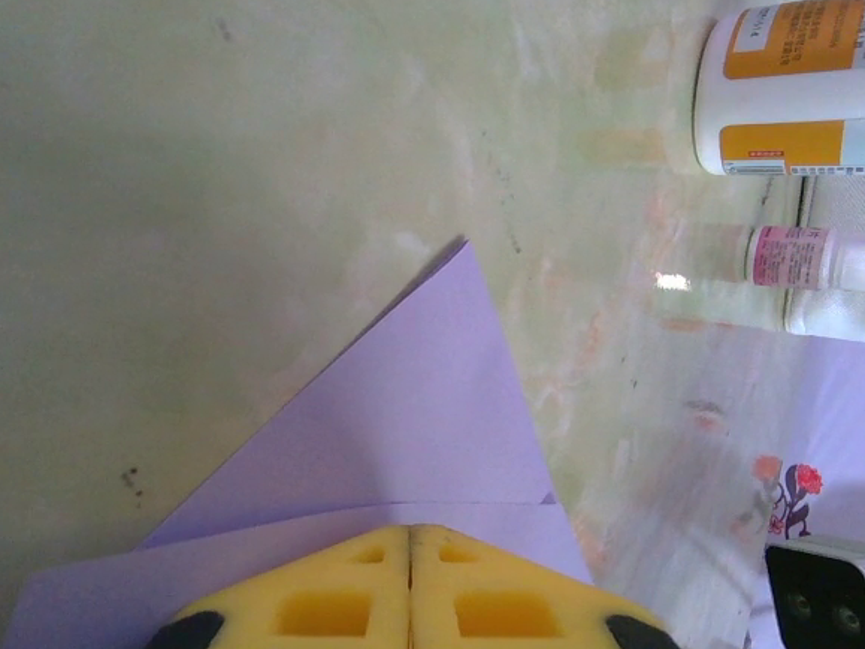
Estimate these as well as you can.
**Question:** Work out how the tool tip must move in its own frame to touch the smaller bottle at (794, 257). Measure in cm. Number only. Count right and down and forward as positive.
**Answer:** (+17.5, +2.8, +18.5)

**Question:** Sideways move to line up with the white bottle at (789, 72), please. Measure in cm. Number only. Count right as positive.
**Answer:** +10.5

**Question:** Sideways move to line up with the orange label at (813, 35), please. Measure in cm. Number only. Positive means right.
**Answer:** +11.0

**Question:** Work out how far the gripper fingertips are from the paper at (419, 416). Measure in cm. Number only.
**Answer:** 1.6

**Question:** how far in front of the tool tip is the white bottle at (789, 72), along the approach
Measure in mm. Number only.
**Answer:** 111

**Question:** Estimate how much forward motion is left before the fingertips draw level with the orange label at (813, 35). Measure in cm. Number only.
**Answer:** 11.3

